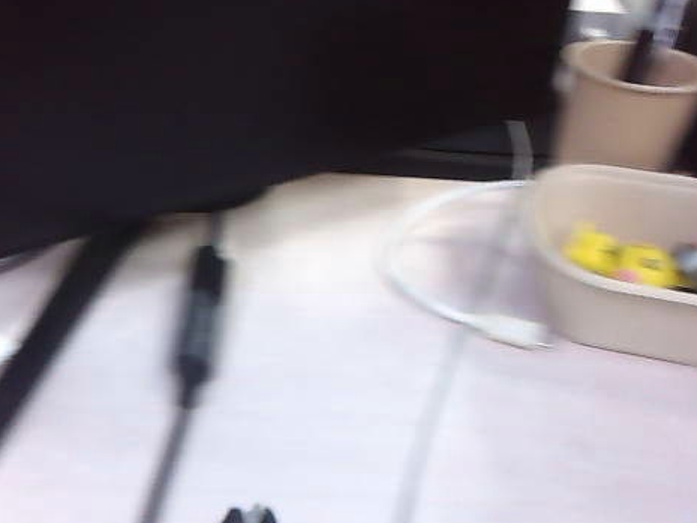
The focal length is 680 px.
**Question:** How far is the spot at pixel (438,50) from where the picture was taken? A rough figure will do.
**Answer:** 35cm, roughly.

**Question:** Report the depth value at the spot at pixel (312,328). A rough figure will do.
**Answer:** Estimated at 33cm.

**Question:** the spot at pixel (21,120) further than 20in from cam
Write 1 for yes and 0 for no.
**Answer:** 0

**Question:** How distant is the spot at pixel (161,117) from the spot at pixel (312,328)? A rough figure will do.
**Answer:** roughly 12cm

